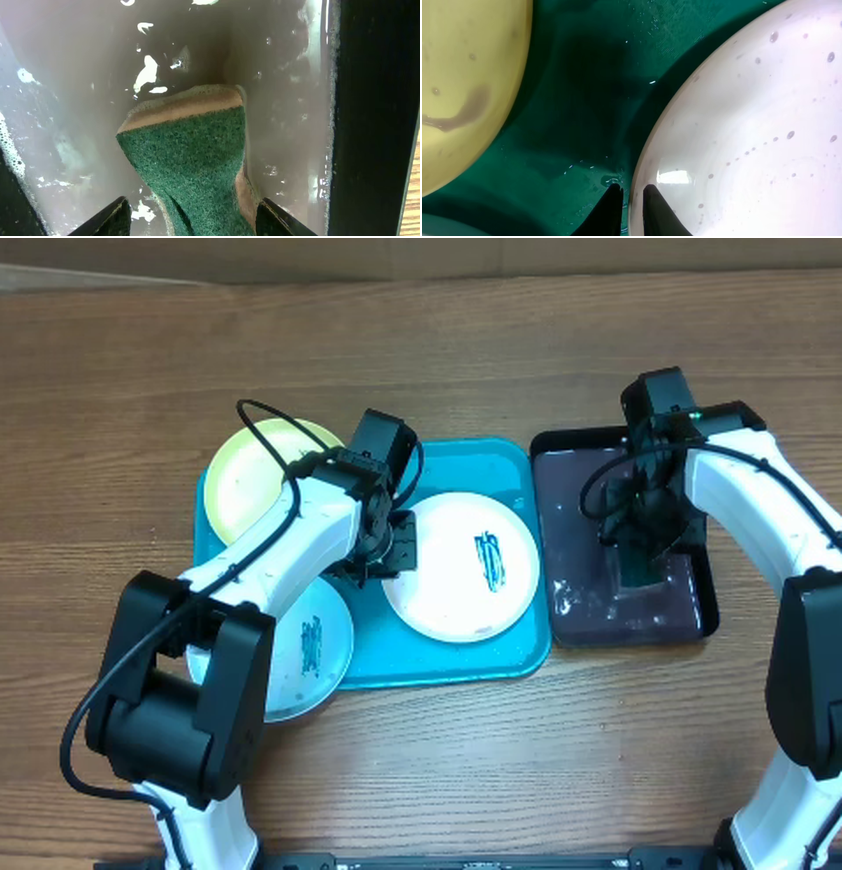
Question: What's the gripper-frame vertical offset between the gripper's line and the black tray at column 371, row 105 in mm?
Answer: You need 40 millimeters up.

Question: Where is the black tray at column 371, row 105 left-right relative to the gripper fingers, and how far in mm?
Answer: 72 millimeters right.

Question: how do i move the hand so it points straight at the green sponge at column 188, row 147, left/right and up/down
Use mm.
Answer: That's 1 millimeter left and 28 millimeters up.

